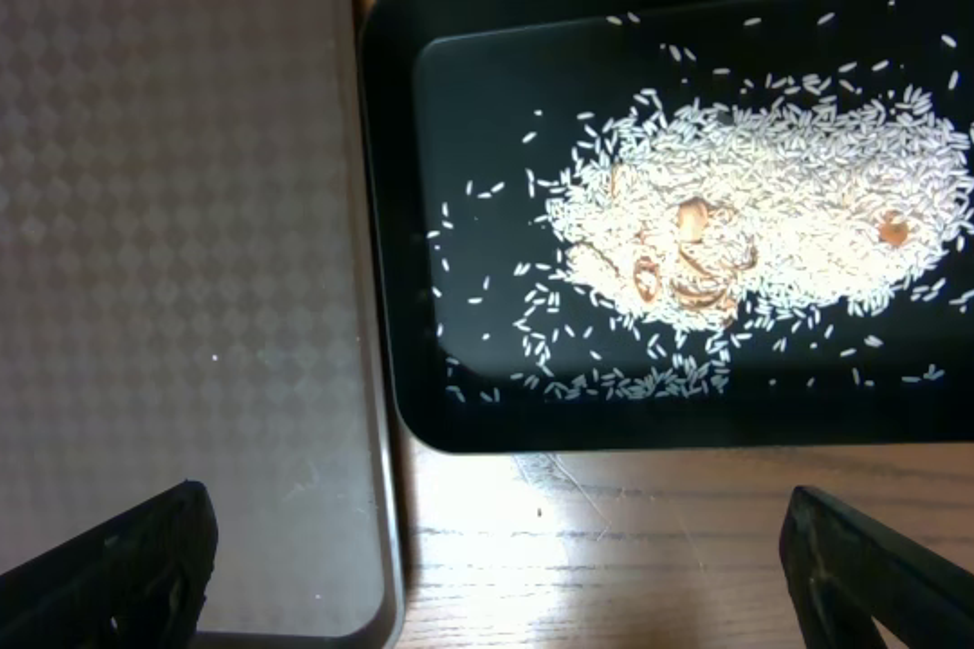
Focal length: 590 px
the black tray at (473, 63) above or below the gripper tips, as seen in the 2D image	above
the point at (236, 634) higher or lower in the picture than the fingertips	lower
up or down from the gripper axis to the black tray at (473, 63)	up
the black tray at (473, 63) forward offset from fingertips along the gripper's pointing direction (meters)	0.207
